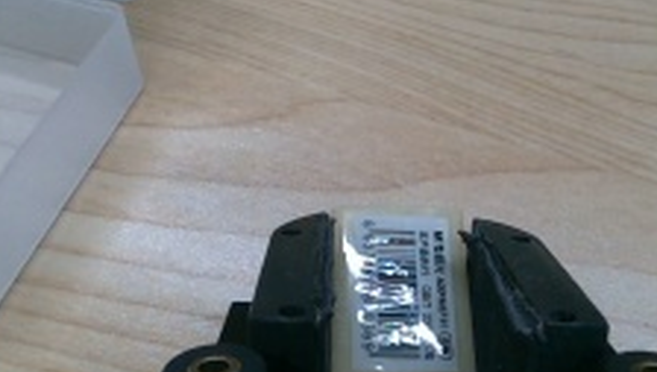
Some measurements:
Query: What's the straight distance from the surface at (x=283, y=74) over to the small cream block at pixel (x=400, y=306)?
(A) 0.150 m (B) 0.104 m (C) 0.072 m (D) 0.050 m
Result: (C)
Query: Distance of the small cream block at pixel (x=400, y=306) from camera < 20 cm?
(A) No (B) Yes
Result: (B)
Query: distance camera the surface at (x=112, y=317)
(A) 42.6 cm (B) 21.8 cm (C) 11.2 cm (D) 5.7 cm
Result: (C)
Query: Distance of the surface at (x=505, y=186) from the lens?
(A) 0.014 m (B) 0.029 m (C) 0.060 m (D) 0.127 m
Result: (D)
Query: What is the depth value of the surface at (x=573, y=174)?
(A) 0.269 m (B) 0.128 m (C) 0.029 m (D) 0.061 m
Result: (B)
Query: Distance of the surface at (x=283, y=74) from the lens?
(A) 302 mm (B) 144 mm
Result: (B)
